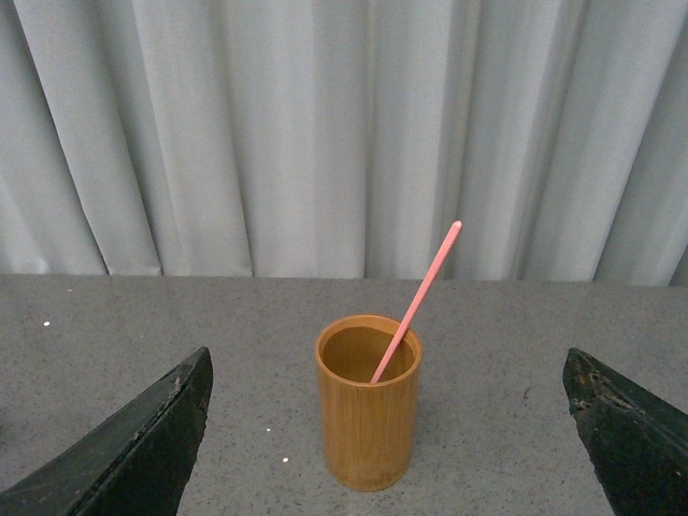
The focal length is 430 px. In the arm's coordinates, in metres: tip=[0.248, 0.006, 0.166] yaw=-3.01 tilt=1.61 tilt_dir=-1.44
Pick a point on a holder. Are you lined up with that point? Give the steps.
Holder: at (369, 400)
Where the gripper would land if it went straight down: below the picture
Gap right in the picture ≈ 0.003 m
Gap up in the picture ≈ 0.146 m
Picture right, in the arm's axes = (cos(yaw), sin(yaw)) = (cos(-3.01), sin(-3.01)) = (-0.991, -0.131)
Picture up, in the arm's axes = (-sin(yaw), cos(yaw)) = (0.131, -0.991)
Move = gap right × picture right + gap up × picture up = 0.003 × (-0.991, -0.131) + 0.146 × (0.131, -0.991) = (0.016, -0.145) m
Goal = tip + move = (0.248, 0.006) + (0.016, -0.145) = (0.264, -0.139) m
Length of the move = √(0.016² + (-0.145)²) = 0.146 m
Lined up (within 0.02 m)? 0.146 ≥ 0.02, so no
